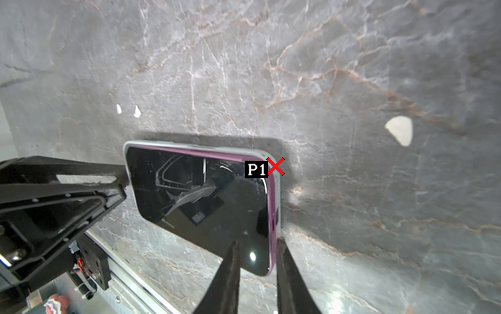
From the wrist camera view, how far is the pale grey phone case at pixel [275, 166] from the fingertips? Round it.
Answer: 4 centimetres.
